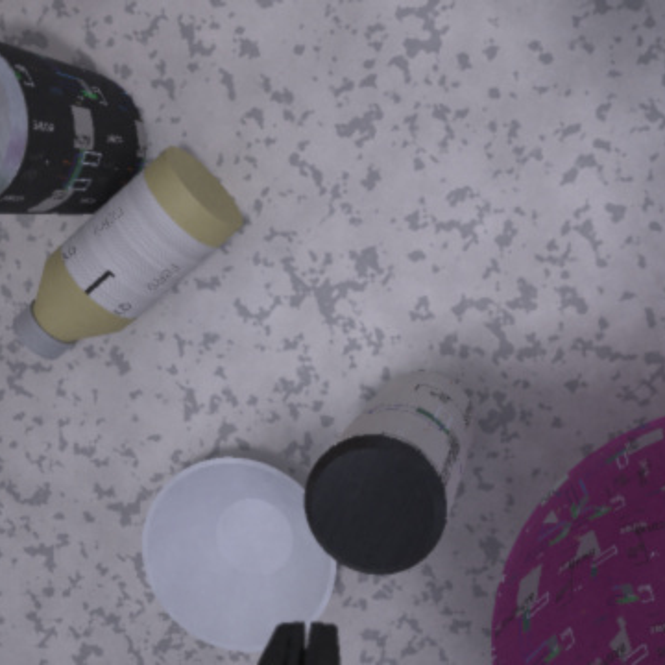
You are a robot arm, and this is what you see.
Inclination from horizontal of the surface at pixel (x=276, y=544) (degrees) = 0
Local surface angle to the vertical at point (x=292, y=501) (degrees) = 48
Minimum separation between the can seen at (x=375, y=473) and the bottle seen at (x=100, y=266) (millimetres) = 106
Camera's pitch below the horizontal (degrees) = 73
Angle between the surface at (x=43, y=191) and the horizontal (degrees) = 90
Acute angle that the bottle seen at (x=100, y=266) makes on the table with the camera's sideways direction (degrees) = 39
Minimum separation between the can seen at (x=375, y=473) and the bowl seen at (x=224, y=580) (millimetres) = 36
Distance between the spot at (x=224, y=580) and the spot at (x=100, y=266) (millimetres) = 181
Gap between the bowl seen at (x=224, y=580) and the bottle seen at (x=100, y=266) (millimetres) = 77
